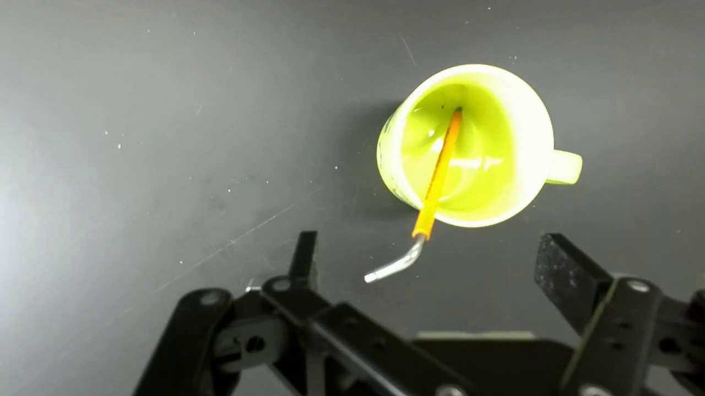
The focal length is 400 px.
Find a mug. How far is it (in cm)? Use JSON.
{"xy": [505, 163], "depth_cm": 25.0}
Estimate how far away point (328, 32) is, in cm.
30.0
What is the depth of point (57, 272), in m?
0.31
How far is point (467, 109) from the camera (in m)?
0.29
